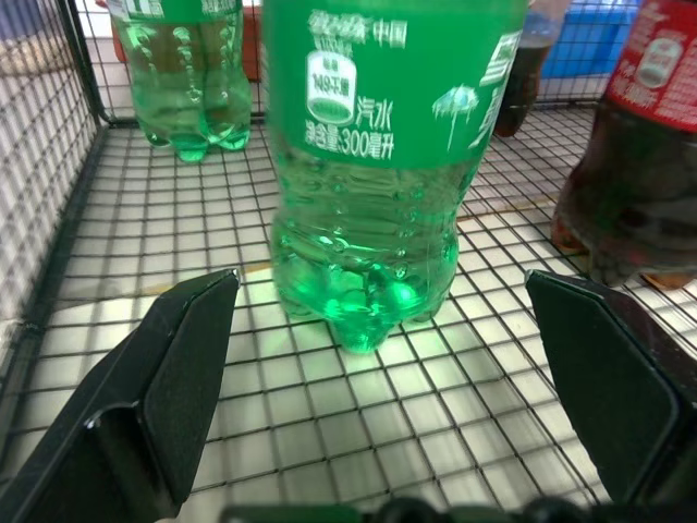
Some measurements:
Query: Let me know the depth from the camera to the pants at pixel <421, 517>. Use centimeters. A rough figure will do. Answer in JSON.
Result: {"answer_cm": null}
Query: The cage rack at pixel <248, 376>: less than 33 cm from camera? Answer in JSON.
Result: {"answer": true}
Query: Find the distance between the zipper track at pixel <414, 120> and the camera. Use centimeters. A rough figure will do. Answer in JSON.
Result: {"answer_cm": null}
